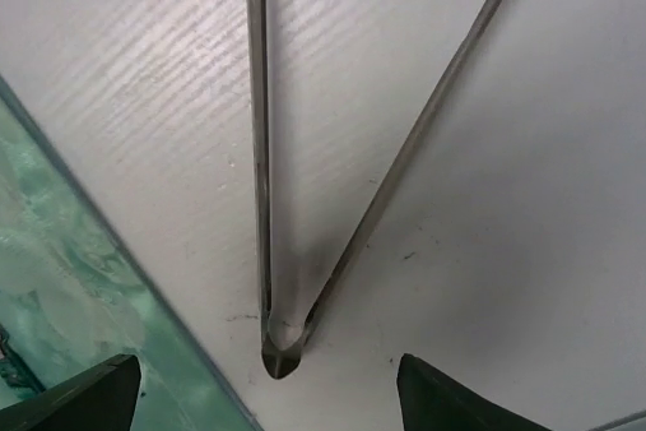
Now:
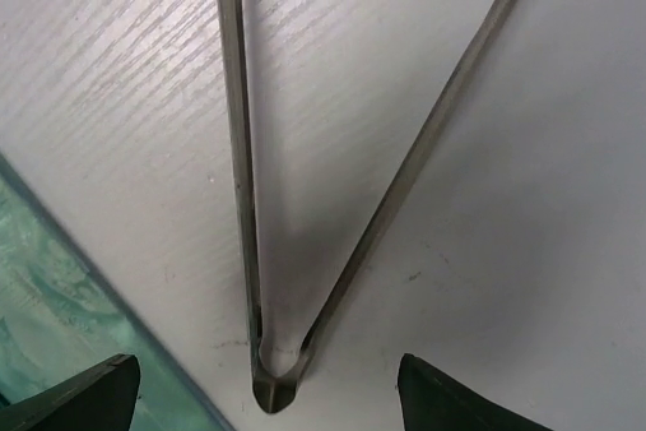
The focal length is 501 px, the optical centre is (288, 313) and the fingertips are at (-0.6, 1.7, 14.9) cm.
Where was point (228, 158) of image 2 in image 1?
[249, 145]
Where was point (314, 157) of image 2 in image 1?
[322, 146]
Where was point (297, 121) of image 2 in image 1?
[309, 115]
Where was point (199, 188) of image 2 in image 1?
[221, 171]
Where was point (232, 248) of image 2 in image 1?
[248, 226]
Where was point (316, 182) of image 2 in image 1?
[324, 169]
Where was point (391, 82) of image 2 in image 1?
[390, 83]
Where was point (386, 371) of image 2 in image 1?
[382, 346]
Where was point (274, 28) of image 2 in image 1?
[292, 34]
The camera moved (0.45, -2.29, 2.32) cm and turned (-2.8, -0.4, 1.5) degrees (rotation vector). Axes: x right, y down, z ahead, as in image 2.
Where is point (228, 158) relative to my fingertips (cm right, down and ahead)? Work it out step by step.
Same point in image 1: (249, 145)
Lens distortion: small
With the camera's turn undone = (249, 145) rotated by (2.8, 0.4, -1.5) degrees = (247, 118)
Shift in y = 118 - 158 = -40 px
Pixels from centre = 118 - 313 = -195 px
Depth = (focal length · move down - pixels from centre · move ahead) / shift = (501 · (-2.29) - (-195) · 2.32) / (-40) = (-1147.29 - (-452.4)) / (-40) = -694.89 / (-40) = 17.4 cm
Right of the camera = (x - centre x) · depth / focal length = (228 - 288) · 17.4 / 501 = -2.1 cm
Down from the camera = (y - centre y) · depth / focal length = (158 - 313) · 17.4 / 501 = -5.4 cm
From the fingertips = (right, down, depth) - fingertips = (-2.1, -5.4, 17.4) - (-0.6, 1.7, 14.9) = (-1.5, -7.1, 2.5) cm
Is that point where the fingertips would close? no
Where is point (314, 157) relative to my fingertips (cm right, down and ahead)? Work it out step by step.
Same point in image 1: (322, 146)
Lens distortion: small
With the camera's turn undone = (322, 146) rotated by (2.8, 0.4, -1.5) degrees = (321, 117)
Shift in y = 117 - 157 = -40 px
Pixels from centre = 117 - 313 = -196 px
Depth = (focal length · move down - pixels from centre · move ahead) / shift = (501 · (-2.29) - (-196) · 2.32) / (-40) = (-1147.29 - (-454.72)) / (-40) = -692.57 / (-40) = 17.3 cm
Right of the camera = (x - centre x) · depth / focal length = (314 - 288) · 17.3 / 501 = 0.9 cm
Down from the camera = (y - centre y) · depth / focal length = (157 - 313) · 17.3 / 501 = -5.4 cm
From the fingertips = (right, down, depth) - fingertips = (0.9, -5.4, 17.3) - (-0.6, 1.7, 14.9) = (1.5, -7.1, 2.4) cm
Is that point where the fingertips would close? no
